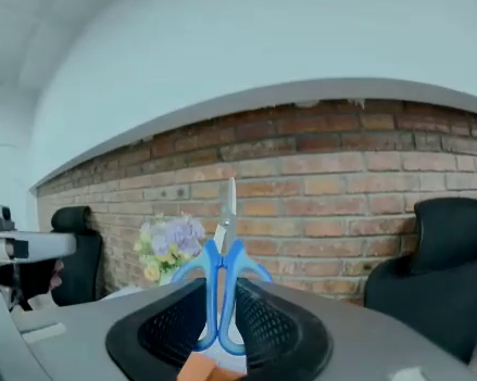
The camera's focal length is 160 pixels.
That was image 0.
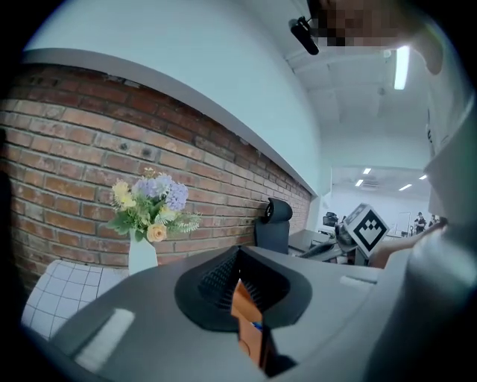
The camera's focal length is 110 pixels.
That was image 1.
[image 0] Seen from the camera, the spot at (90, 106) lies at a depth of 580 mm.
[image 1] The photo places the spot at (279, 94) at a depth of 670 mm.
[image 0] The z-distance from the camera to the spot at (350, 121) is 408 mm.
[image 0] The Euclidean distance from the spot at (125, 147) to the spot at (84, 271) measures 749 mm.
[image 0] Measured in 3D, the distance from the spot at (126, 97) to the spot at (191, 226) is 534 mm.
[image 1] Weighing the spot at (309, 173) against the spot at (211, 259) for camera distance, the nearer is the spot at (211, 259).
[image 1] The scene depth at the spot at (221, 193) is 559 mm.
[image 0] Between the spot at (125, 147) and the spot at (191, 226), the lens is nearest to the spot at (191, 226).
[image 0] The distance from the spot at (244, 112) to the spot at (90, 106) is 760 mm.
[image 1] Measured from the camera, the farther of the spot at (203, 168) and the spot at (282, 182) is the spot at (282, 182).
